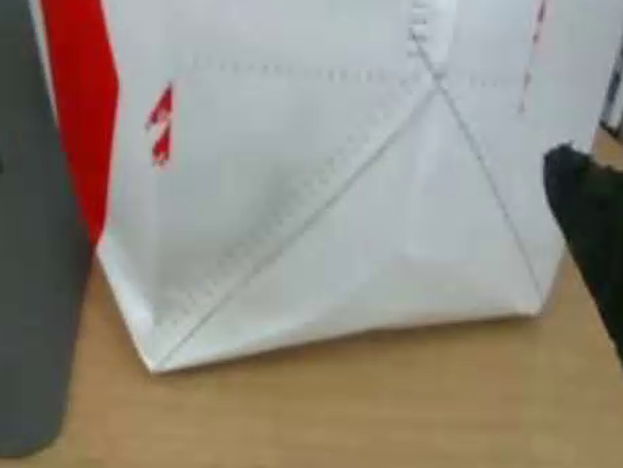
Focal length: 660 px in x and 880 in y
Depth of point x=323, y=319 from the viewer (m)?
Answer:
Roughly 0.275 metres.
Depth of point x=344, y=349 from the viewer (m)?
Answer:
Roughly 0.295 metres.
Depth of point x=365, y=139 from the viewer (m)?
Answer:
Roughly 0.252 metres.
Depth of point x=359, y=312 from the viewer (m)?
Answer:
Roughly 0.280 metres.
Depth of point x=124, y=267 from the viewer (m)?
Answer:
Roughly 0.257 metres.
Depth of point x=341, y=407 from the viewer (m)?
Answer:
Roughly 0.271 metres.
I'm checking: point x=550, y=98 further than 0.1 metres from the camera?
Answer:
Yes.
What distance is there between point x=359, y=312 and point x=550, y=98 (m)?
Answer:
Roughly 0.101 metres.
